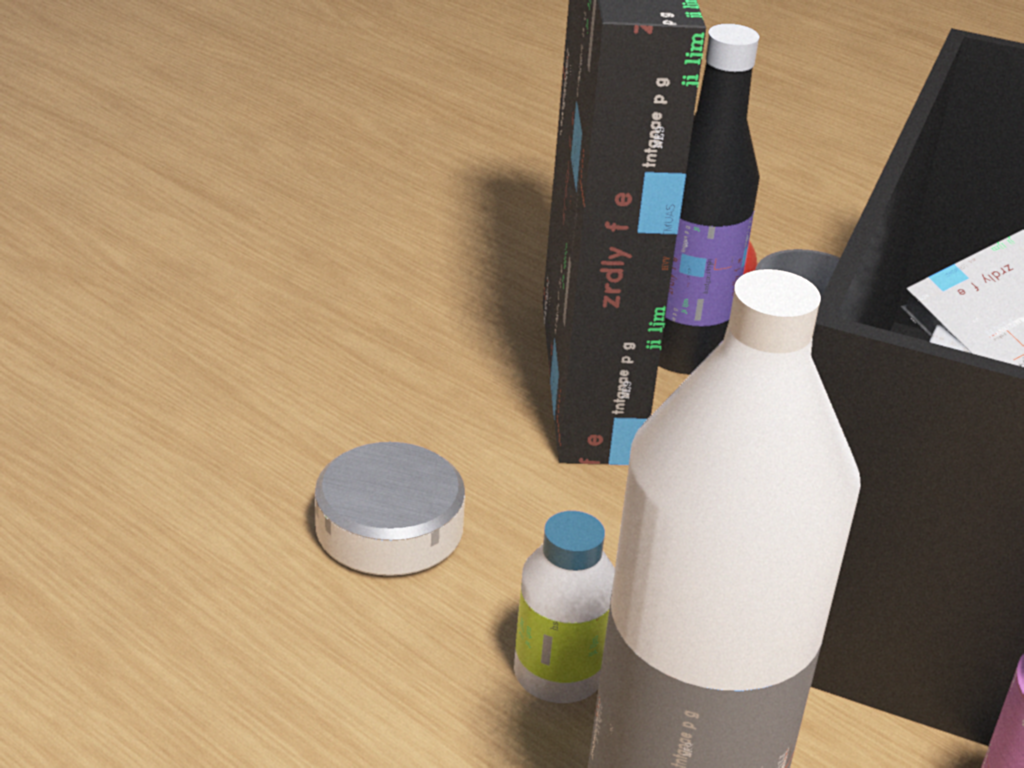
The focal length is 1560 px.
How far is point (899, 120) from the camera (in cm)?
138.5
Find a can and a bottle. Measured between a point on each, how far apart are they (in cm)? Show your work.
Can: pixel (389, 508), depth ≈ 86.5 cm
Bottle: pixel (564, 610), depth ≈ 76.5 cm
Difference in the image plane ≈ 10.3 cm
Depth difference = 86.5 - 76.5 = 10.0 cm
Distance = √(difference in the image plane² + depth difference²) = √(10.3² + 10.0²) = 14.4 cm
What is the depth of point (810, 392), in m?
0.562
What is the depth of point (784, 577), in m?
0.575
